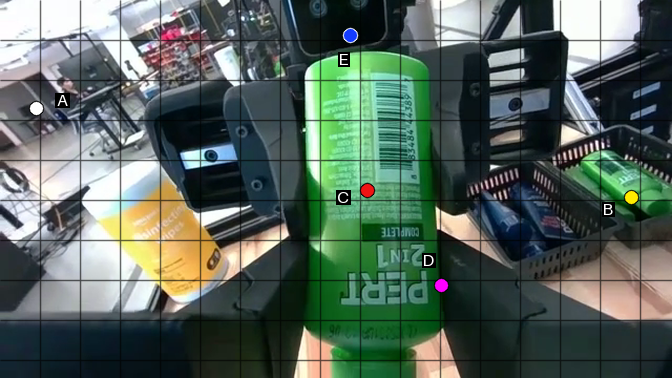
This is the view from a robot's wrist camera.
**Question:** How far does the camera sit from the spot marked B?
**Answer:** Around 0.349 m

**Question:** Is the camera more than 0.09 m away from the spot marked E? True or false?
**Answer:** True

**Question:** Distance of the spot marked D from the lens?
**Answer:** Around 0.090 m

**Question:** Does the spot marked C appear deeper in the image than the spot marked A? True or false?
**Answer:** False

